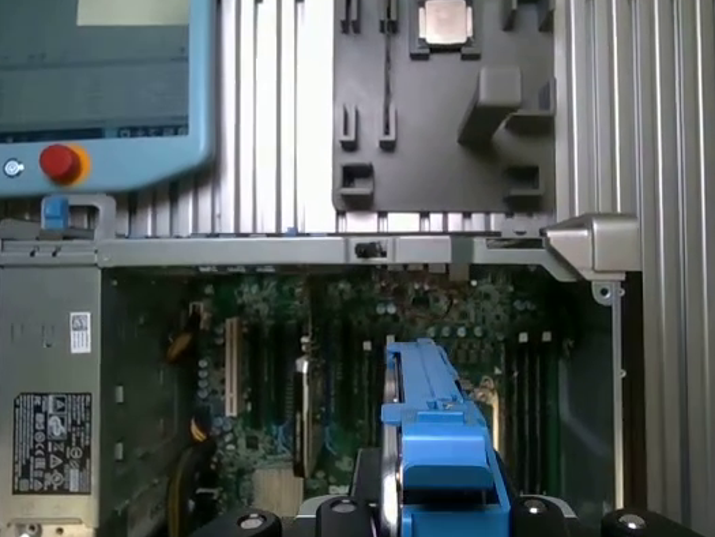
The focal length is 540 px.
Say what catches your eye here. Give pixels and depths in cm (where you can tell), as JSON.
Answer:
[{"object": "grey fixture", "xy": [443, 93], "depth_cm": 49.4}, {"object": "teach pendant", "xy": [82, 64], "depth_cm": 49.1}, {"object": "disk", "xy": [435, 434]}, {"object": "processor chip", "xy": [446, 22], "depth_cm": 48.2}, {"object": "motherboard", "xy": [361, 338], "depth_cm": 48.0}]

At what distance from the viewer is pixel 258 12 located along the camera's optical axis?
51.8cm

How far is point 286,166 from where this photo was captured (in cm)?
50.8

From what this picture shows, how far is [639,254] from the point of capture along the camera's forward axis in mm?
319

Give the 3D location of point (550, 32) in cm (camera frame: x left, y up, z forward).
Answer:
(-18.3, 22.3, 49.1)

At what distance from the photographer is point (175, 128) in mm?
479

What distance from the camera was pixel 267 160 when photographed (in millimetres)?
510

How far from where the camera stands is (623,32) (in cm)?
48.9

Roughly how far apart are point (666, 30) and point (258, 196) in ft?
1.37

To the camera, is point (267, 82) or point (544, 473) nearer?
point (544, 473)

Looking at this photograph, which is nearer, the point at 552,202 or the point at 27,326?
the point at 27,326

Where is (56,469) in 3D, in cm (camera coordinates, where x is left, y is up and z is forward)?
(19.1, -12.8, 34.9)

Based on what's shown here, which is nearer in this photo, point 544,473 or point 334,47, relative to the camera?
point 544,473

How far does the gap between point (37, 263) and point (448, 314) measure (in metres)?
0.32

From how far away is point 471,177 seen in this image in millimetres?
491

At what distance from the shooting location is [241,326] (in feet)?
1.59

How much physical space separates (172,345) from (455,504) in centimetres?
36.8

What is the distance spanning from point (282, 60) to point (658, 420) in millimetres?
490
